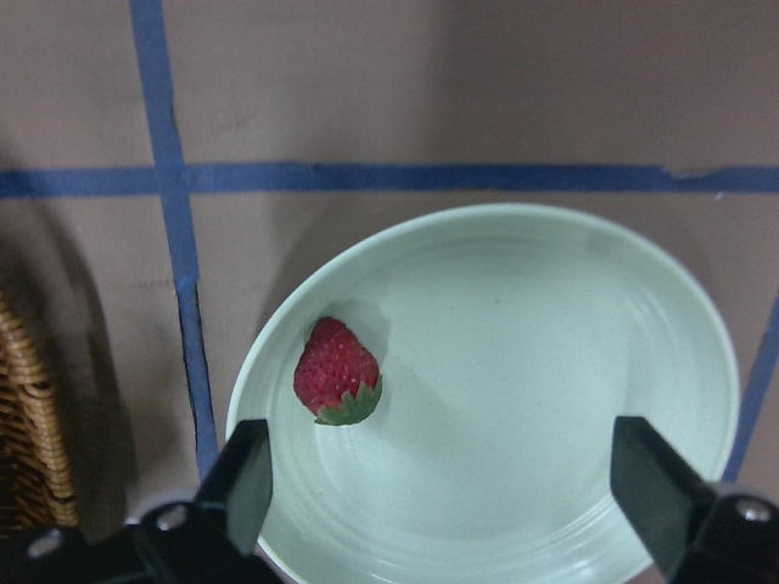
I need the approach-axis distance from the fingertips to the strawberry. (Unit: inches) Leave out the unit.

1.4

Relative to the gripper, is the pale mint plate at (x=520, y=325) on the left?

no

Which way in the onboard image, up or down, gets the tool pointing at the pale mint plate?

up

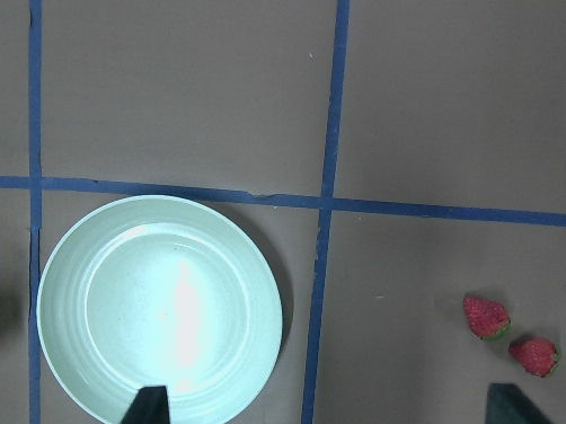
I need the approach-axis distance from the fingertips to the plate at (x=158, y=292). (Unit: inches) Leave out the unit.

10.6

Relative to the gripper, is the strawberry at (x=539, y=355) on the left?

no

